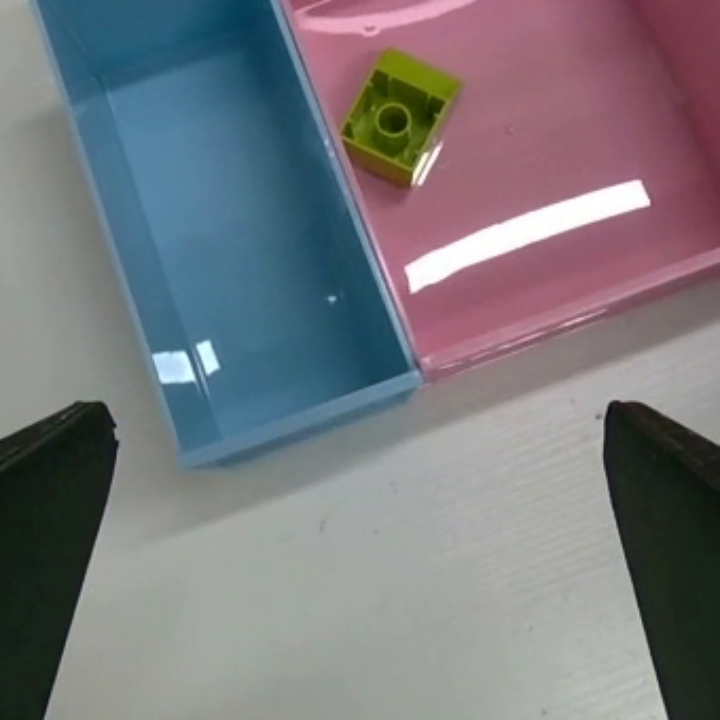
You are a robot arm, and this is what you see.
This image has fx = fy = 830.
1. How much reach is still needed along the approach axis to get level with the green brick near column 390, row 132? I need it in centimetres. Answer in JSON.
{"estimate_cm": 17.7}
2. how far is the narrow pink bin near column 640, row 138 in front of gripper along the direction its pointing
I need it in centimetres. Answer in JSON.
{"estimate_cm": 18.3}
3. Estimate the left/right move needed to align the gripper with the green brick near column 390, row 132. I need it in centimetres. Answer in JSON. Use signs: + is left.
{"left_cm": -0.9}
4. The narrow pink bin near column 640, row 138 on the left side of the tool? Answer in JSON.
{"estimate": false}
